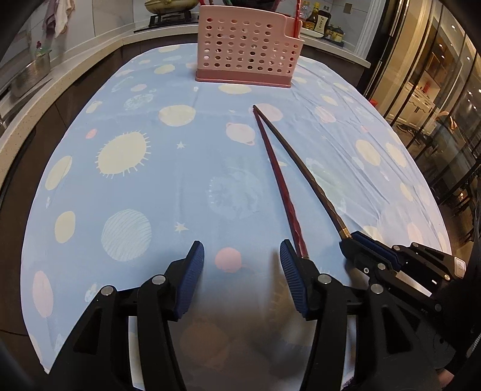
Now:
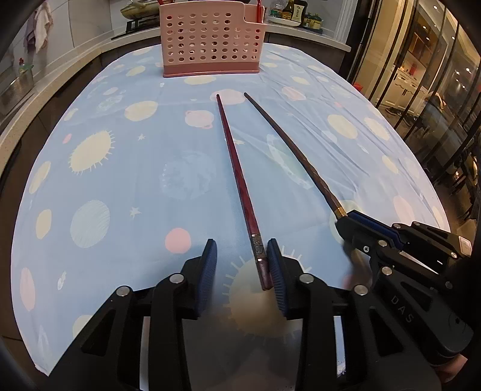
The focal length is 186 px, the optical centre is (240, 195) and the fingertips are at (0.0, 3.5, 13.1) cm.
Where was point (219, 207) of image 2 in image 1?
[268, 230]
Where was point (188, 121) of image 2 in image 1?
[230, 135]
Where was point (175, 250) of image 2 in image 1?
[225, 269]
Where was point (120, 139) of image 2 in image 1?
[156, 144]
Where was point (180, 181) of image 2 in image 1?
[228, 199]
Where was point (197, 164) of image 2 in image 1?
[244, 183]
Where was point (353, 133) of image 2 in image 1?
[376, 159]
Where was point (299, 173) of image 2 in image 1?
[334, 199]
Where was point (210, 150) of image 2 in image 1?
[255, 169]
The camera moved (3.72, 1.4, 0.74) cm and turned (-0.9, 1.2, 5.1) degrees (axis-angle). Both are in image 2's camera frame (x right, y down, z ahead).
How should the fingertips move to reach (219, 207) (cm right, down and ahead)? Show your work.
Same point in image 1: (268, 230)
Lens distortion: small
With the camera's turn undone = (268, 230) rotated by (0.9, -1.2, -5.1) degrees = (267, 224)
Parallax in x = 267 - 219 = 48 px
Pixels from centre = 267 - 240 = 27 px
Depth = (focal length * move right - pixels from centre * move ahead) / parallax = (186 * 3.72 - 27 * 0.74) / 48 = (691.92 - 19.98) / 48 = 671.94 / 48 = 14.0 cm
Right of the camera ≈ -1.7 cm
Down from the camera ≈ 1.0 cm
From the fingertips = (right, down, depth) - fingertips = (-1.7, 1.0, 14.0) - (0.0, 3.5, 13.1) = (-1.7, -2.5, 0.9) cm
Between the fingers? no
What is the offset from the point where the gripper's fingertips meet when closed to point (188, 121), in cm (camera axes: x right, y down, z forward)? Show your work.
Same point in image 1: (230, 135)
Lens distortion: too large to triangulate
Depth by eye ≈ 19.4 cm
Right of the camera ≈ -6.0 cm
Down from the camera ≈ -8.4 cm
From the fingertips = (right, down, depth) - fingertips = (-6.0, -8.4, 19.4) - (0.0, 3.5, 13.1) = (-6.0, -11.9, 6.3) cm
Between the fingers? no
